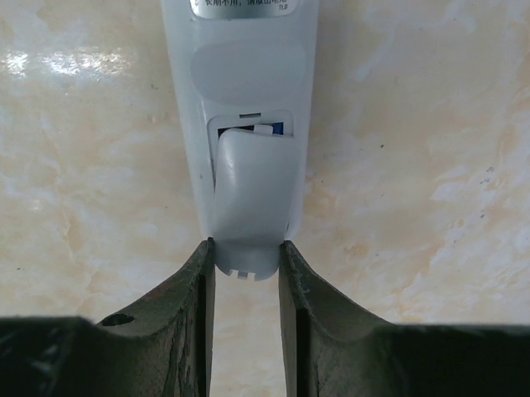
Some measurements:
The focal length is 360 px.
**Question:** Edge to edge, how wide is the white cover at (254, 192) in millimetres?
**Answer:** 27

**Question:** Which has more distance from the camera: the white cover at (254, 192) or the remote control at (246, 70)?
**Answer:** white cover

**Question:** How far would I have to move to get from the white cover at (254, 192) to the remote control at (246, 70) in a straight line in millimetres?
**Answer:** 41

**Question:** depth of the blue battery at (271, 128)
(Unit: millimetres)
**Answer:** 117

